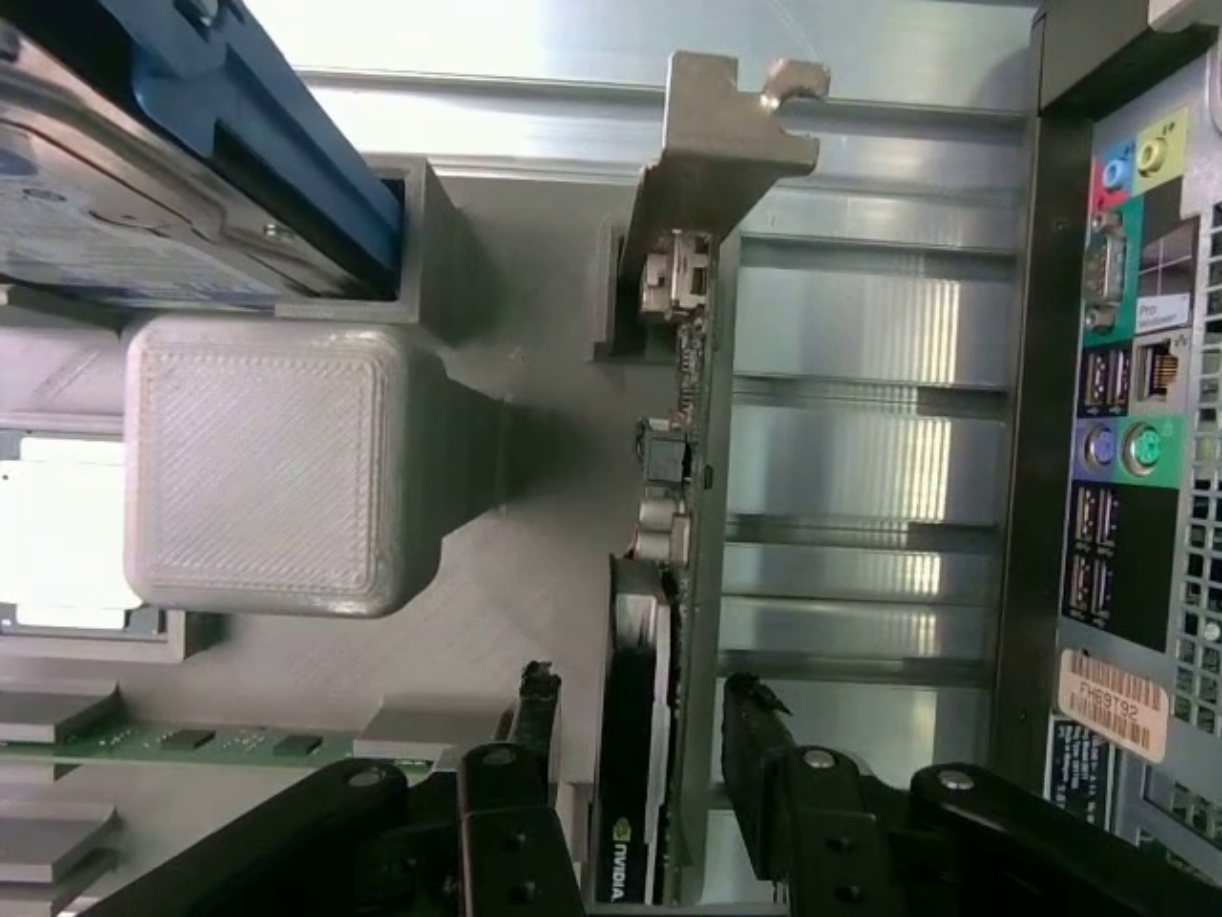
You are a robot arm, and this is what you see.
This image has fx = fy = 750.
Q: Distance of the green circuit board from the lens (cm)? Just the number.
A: 19.7
